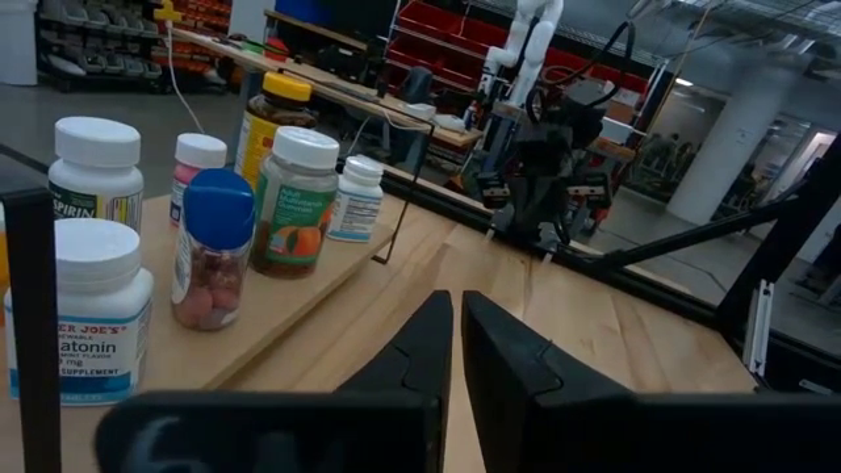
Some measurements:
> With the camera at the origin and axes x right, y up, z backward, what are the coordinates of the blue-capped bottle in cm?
[-11.9, 1.0, -24.5]
